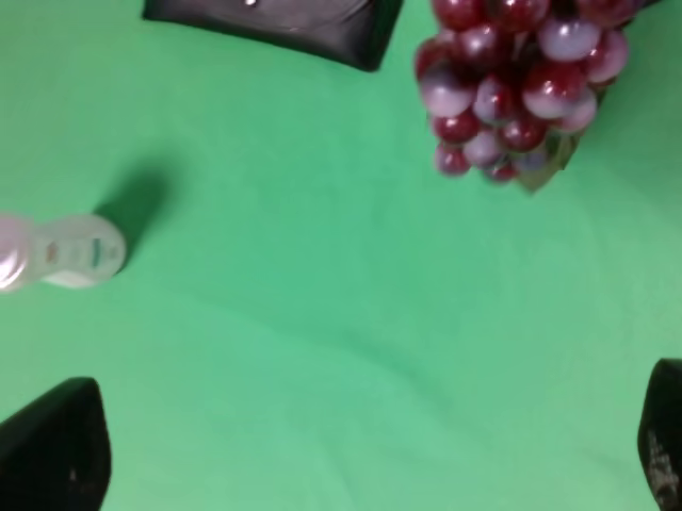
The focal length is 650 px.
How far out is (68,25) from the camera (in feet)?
1.496

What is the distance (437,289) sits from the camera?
38.8cm

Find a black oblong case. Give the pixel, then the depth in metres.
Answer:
(276, 22), 0.374 metres

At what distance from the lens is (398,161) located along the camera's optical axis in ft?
1.308

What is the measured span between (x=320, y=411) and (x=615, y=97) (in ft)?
0.828

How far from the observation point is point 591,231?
1.217 ft

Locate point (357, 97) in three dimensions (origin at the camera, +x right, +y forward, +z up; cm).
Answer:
(1.1, 40.6, 9.7)

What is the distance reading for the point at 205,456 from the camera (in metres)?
0.411

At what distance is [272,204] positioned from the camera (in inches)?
16.18

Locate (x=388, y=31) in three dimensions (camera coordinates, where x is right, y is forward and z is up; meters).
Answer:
(0.030, 0.396, 0.134)

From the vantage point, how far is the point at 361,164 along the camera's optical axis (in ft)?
1.323

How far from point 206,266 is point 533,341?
0.207 meters

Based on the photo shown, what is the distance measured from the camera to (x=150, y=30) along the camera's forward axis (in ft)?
1.446

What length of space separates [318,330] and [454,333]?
8.3 cm

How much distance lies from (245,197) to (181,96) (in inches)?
3.25
